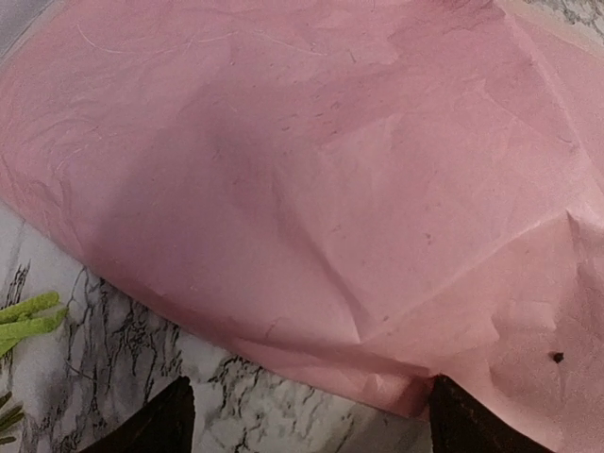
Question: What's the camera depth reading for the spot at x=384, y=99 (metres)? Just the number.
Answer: 0.125

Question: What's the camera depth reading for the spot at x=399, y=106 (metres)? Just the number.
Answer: 0.123

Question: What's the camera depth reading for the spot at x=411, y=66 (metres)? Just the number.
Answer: 0.130

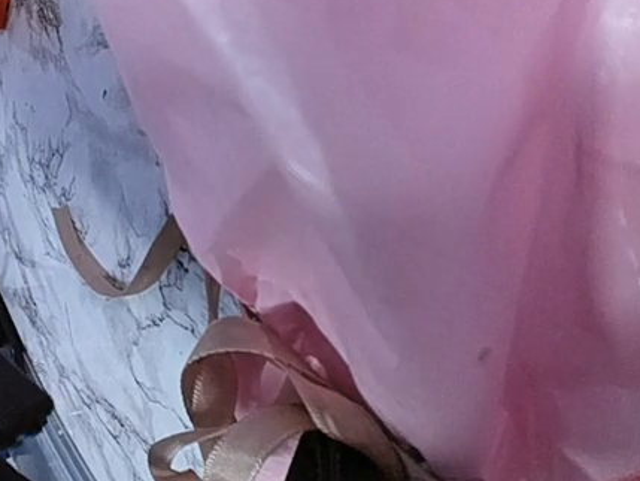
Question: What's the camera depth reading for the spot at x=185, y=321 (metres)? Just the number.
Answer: 0.190

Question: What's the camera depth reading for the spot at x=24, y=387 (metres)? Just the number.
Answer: 0.098

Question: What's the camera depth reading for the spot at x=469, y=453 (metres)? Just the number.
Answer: 0.082

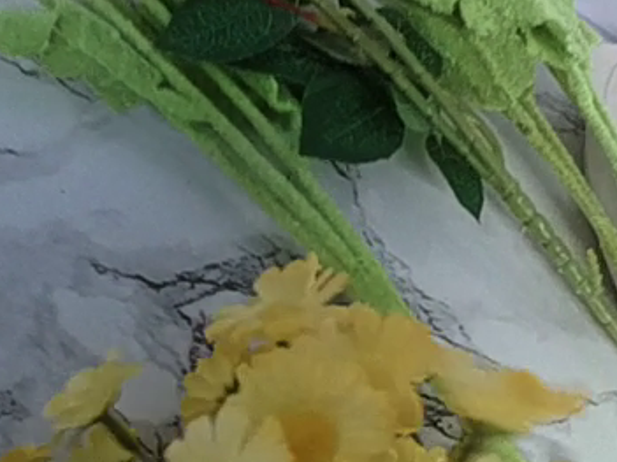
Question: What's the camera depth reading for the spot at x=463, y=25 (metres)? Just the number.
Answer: 0.172

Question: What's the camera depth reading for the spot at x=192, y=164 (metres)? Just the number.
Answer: 0.166

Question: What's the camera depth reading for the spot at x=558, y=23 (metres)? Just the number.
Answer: 0.157

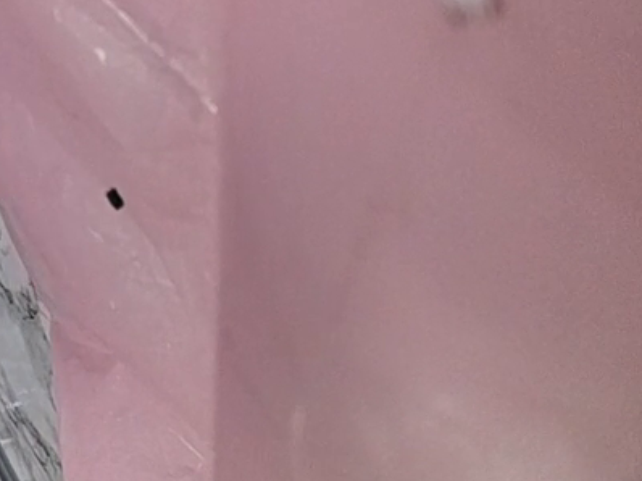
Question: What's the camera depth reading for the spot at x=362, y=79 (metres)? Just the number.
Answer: 0.071

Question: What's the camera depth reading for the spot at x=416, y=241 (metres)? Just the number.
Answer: 0.070

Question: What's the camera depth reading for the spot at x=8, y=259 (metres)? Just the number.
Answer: 0.213

